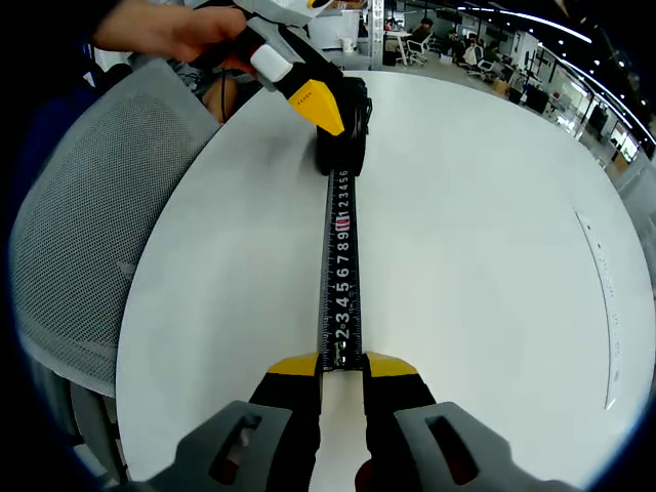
Depth check: is pixel (238, 254) in front of pixel (314, 139) from the camera's point of view? (yes/no)
Yes.
Tell me how far into the scene pixel (195, 388) sits, measured from the camera. Measure in m.
0.115 m.
Has pixel (271, 326) got more than 0.2 m of space between it and the camera? (yes/no)
No.
Find the depth of pixel (380, 297). Measure in m.
0.145 m.
Can you see whether pixel (395, 125) or pixel (485, 185) is farther from the camera?
Pixel (395, 125).
